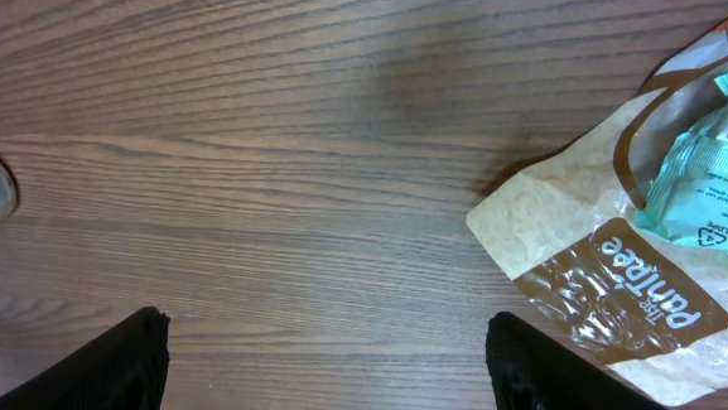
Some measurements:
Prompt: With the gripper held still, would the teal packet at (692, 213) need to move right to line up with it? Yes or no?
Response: No.

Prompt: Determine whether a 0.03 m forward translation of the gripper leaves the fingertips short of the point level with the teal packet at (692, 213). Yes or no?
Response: Yes.

